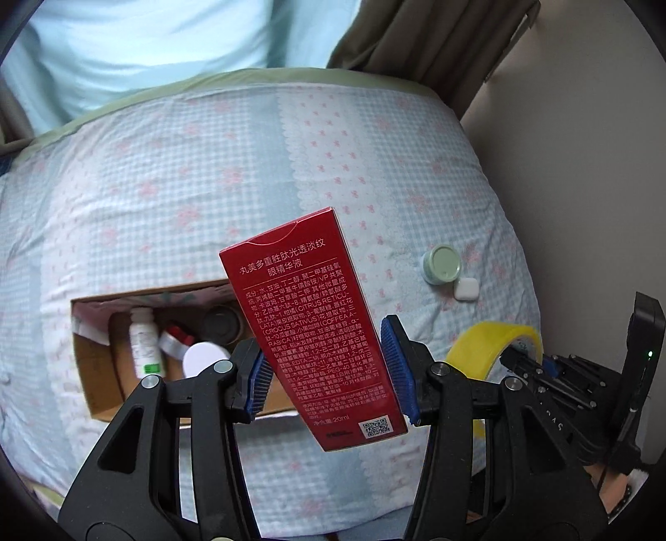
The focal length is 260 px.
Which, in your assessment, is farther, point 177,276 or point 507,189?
point 507,189

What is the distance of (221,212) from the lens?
0.397m

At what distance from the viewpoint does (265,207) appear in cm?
41.7

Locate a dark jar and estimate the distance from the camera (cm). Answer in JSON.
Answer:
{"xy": [220, 325], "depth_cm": 30.8}

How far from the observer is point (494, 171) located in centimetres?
70.7

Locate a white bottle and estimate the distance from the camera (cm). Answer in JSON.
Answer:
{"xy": [143, 345], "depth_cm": 27.2}

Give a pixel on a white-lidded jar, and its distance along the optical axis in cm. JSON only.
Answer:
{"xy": [204, 357], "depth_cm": 28.5}

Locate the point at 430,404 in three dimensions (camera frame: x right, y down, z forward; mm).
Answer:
(30, 46, 65)

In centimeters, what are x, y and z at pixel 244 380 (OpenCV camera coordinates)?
(-2.9, 4.2, 7.5)

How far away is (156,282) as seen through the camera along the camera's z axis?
342 mm

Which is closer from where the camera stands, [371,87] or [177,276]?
[177,276]

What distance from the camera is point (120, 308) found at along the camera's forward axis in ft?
0.908

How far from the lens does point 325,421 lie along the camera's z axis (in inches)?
3.61

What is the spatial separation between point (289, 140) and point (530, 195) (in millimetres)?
697

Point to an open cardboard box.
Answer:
[99, 391]

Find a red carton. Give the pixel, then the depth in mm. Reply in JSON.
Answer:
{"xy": [308, 316], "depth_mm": 87}

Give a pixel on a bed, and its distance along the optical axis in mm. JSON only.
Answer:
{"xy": [166, 187], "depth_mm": 386}

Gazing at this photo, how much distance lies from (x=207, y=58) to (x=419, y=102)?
713 millimetres

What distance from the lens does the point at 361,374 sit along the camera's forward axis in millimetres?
89

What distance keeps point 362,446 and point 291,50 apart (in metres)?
1.087

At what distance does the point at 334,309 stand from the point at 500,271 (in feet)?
1.794

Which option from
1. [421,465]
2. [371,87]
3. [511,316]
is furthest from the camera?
[371,87]

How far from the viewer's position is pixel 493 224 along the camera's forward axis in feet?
1.706
